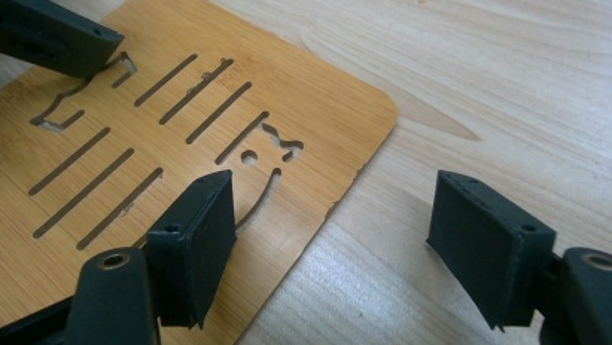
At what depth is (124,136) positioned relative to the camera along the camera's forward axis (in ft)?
0.408

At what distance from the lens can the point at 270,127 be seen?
0.406 feet

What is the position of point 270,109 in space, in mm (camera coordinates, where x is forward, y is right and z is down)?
(127, -14, -25)

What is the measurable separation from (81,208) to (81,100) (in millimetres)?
49

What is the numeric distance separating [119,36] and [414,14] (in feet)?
0.437

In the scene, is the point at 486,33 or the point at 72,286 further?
the point at 486,33

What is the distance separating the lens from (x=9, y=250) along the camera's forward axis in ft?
0.351

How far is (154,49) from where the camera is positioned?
14.4 centimetres

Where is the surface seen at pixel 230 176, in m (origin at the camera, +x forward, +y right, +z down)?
(0.091, -0.021, 0.001)

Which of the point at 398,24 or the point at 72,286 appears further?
the point at 398,24

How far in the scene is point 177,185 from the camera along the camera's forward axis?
0.115 meters

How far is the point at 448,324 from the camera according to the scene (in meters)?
0.095

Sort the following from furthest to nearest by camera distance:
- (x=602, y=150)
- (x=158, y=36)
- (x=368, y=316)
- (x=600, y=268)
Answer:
1. (x=158, y=36)
2. (x=602, y=150)
3. (x=368, y=316)
4. (x=600, y=268)

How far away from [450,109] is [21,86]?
7.06 inches

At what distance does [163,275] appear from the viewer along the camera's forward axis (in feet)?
0.211

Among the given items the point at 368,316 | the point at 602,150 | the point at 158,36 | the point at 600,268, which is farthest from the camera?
the point at 158,36

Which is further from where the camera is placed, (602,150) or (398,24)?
(398,24)

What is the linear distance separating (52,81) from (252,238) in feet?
0.372

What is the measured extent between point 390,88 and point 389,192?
0.047 m

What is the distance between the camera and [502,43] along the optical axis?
0.481 ft

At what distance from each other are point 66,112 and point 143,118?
3.3cm

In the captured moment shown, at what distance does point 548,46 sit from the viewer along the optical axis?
0.145m

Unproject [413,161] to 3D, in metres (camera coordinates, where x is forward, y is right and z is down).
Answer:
(0.120, 0.040, -0.004)
